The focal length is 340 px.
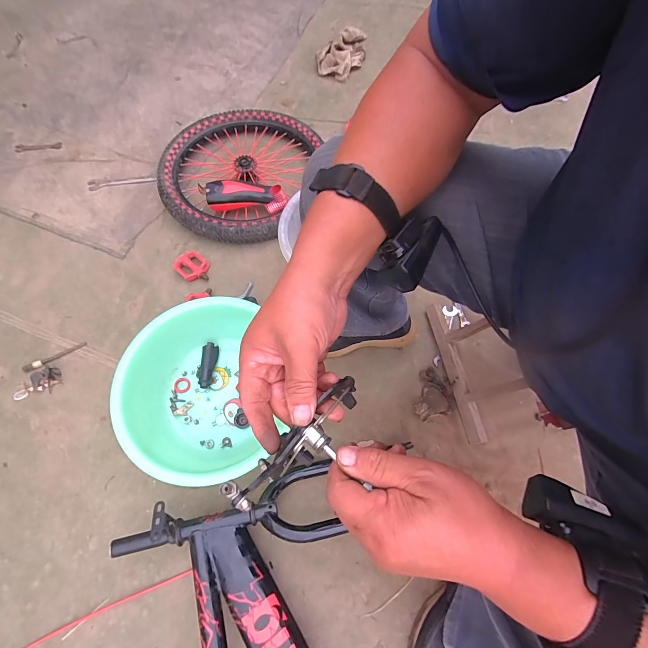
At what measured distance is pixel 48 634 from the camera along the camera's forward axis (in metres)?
0.555

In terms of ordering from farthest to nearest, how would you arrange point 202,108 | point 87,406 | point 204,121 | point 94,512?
point 202,108 → point 204,121 → point 87,406 → point 94,512

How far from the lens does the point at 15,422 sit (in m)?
0.712

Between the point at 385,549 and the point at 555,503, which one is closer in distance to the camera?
the point at 385,549

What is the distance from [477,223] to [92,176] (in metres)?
1.180

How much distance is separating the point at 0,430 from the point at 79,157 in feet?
2.811

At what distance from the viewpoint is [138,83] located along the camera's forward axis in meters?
1.262

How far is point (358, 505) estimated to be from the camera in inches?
8.64

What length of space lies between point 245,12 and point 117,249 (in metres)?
1.109

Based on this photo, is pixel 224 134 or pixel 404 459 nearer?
pixel 404 459

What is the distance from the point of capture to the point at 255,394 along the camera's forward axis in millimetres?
266

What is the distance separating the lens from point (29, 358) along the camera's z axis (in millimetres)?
771

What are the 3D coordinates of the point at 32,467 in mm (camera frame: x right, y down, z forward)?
(-592, 293, 669)

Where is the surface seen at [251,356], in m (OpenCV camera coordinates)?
(-0.057, 0.026, 0.263)

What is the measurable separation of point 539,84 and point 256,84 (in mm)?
1225

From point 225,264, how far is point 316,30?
3.463 feet

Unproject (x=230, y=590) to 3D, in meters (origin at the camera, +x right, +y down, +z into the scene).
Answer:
(-0.152, 0.435, 0.539)

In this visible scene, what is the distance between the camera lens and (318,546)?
625mm

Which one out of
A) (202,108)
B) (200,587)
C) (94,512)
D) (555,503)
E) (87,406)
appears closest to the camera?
(555,503)

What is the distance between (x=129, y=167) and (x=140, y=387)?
770mm

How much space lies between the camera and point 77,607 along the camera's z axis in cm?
57.3

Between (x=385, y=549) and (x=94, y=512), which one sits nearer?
(x=385, y=549)

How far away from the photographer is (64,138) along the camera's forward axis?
1119mm
